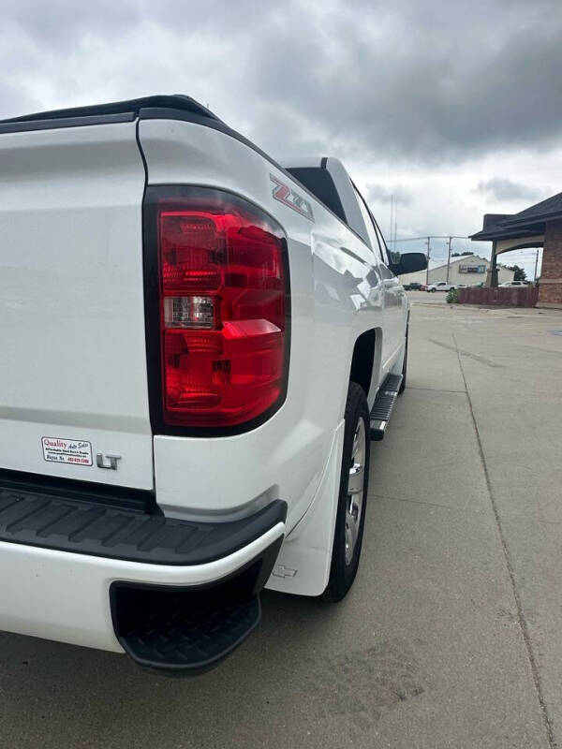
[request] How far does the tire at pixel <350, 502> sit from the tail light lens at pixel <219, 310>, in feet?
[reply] My estimate is 3.6 ft.
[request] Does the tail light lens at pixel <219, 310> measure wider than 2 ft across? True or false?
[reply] False
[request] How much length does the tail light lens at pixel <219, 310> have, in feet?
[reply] That's around 1.5 ft.
